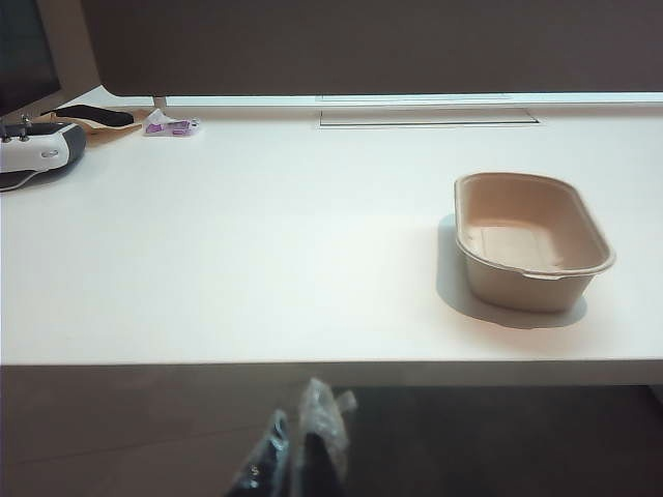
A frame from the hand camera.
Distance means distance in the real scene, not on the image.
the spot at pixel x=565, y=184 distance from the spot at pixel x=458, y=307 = 185 mm.
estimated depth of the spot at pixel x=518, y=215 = 483 mm.
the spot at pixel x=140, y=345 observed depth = 336 mm.
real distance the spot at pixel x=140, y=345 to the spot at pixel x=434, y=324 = 214 mm.
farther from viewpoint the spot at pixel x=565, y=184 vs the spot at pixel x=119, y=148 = The spot at pixel x=119, y=148.
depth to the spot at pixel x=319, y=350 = 328 mm.
